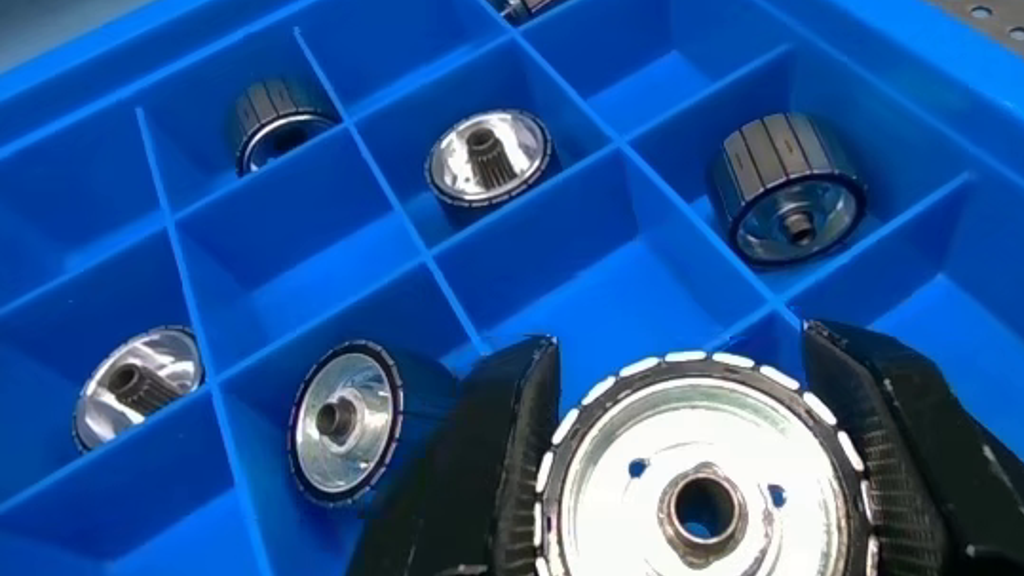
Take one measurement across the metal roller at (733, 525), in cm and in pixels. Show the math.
Actual size: about 3.6 cm
Edges: (536, 523), (870, 528)
Apparent size = sqrt((870 - 536)^2 + (528 - 523)^2) = 334 px
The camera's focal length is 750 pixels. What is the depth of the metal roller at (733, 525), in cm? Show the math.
Distance = focal length * actual size / apparent size = 750 * 3.6 / 334 = 8.1 cm
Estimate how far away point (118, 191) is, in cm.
22.2
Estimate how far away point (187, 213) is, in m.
0.184
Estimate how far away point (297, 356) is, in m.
0.162
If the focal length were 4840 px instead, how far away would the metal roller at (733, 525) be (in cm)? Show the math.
Distance = focal length * actual size / apparent size = 4840 * 3.6 / 334 = 52.2 cm
